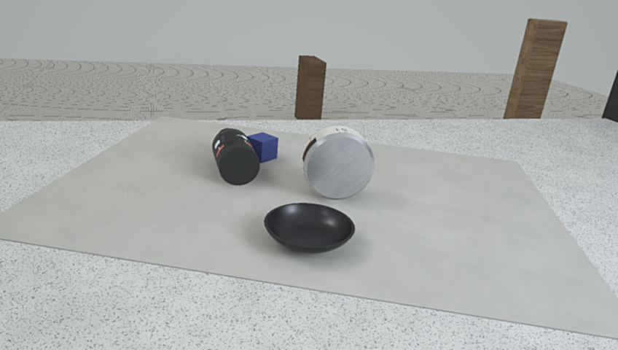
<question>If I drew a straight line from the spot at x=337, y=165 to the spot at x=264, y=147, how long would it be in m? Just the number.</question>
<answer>0.142</answer>
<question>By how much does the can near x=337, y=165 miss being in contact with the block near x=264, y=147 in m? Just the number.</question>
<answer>0.092</answer>
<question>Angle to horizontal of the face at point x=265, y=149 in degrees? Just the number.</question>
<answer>90</answer>
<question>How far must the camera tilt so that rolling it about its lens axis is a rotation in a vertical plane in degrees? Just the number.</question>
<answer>23</answer>
